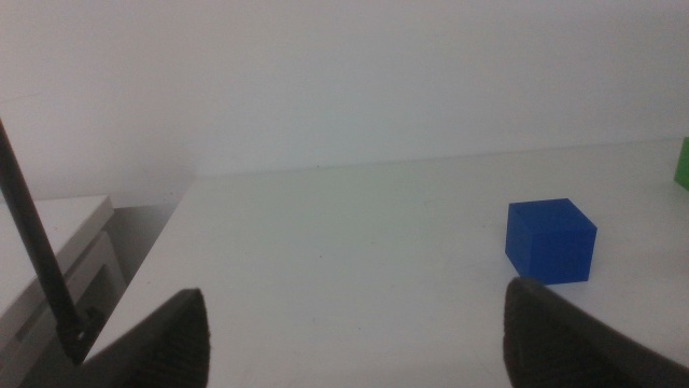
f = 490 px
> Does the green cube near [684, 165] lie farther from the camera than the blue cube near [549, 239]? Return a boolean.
true
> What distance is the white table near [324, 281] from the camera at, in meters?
0.430 m
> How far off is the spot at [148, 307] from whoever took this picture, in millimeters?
420 mm
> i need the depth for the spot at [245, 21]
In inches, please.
22.7 in
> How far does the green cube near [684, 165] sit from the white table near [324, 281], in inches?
16.2 in
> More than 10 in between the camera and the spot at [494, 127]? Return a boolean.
true
